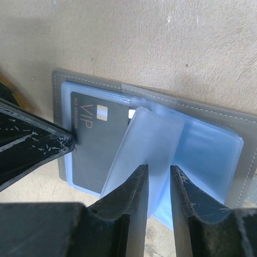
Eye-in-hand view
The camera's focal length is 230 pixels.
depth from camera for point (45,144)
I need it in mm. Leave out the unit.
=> 169
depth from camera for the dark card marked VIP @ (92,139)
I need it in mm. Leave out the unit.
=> 182
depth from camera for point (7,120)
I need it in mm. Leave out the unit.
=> 146
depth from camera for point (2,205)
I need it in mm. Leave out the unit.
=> 36
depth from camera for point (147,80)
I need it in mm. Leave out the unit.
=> 157
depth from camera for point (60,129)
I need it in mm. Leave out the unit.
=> 175
